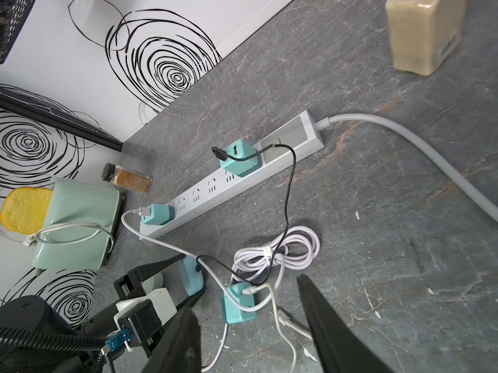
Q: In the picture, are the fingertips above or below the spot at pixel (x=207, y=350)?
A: above
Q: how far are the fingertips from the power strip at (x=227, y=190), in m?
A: 0.264 m
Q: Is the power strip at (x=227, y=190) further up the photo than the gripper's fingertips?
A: yes
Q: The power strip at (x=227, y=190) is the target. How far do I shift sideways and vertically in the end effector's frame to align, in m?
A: 0.038 m to the left, 0.076 m down
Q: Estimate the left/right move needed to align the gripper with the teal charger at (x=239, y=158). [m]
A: 0.015 m to the left
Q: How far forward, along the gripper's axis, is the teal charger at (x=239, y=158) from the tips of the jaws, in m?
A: 0.213 m
